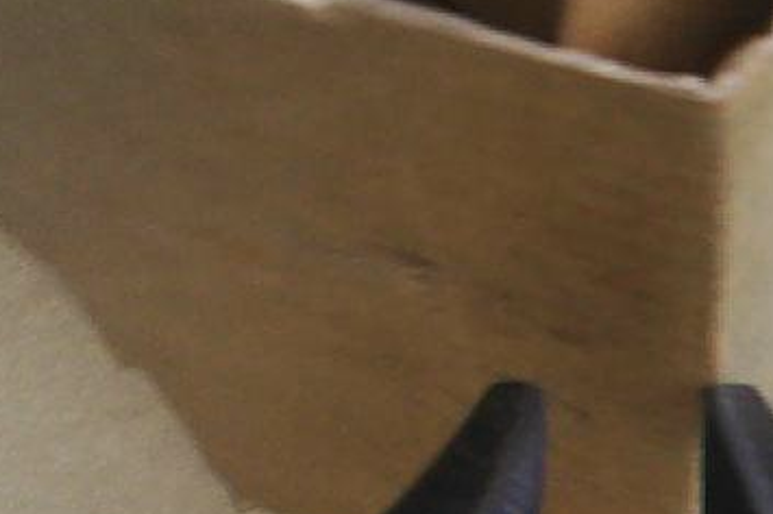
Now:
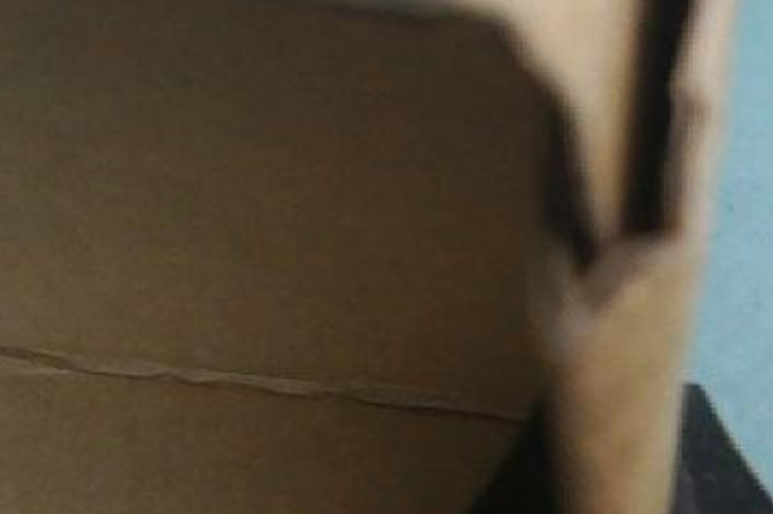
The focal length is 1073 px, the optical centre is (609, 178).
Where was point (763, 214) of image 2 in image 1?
out of view
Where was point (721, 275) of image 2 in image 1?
out of view
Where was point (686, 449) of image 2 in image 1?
on the gripper
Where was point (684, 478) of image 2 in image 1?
on the gripper
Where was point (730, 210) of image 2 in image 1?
out of view
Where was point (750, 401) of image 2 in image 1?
out of view
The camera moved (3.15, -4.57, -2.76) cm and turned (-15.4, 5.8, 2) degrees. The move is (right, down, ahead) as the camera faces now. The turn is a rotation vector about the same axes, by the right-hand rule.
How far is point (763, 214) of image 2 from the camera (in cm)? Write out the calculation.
In image 1: out of view, so can't triangulate
Estimated depth ≈ 29.8 cm
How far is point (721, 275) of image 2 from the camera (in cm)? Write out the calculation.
In image 1: out of view, so can't triangulate
Estimated depth ≈ 29.2 cm
